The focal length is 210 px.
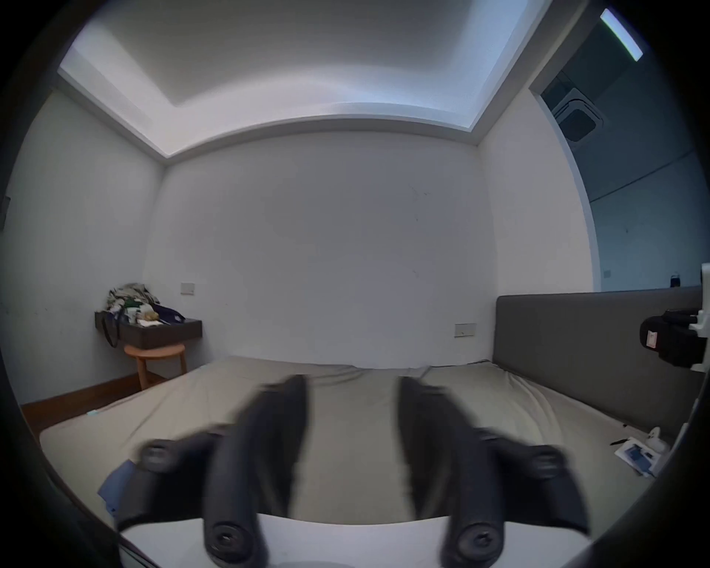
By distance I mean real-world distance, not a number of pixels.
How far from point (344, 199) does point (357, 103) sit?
0.981 metres

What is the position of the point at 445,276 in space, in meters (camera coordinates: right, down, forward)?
(0.622, -0.065, 1.378)

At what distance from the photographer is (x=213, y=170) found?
57.10 inches

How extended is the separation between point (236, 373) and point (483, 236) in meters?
1.927

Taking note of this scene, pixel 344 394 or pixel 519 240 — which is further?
pixel 519 240

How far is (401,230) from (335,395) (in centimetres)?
110.4

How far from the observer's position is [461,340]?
1349mm

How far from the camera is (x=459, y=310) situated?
1362 mm

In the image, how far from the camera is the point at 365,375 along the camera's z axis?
3.956ft

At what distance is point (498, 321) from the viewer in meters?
1.283

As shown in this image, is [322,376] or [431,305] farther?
[431,305]

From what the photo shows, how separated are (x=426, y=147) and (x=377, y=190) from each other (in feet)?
2.077

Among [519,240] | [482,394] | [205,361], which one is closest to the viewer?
[482,394]

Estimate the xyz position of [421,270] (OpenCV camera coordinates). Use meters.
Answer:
(0.448, -0.099, 1.382)

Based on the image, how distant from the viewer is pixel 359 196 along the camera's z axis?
1.421 meters

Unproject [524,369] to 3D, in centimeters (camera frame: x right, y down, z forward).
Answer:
(101.4, 50.6, 92.5)

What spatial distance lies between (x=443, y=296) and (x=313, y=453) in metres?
1.223

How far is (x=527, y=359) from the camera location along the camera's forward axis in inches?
36.35

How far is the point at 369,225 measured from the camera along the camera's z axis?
55.40 inches

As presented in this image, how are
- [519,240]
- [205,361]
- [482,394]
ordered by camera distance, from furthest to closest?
[205,361] > [519,240] > [482,394]

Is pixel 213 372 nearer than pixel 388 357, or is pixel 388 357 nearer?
pixel 213 372

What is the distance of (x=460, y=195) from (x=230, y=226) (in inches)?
70.97

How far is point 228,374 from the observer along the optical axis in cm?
101.1
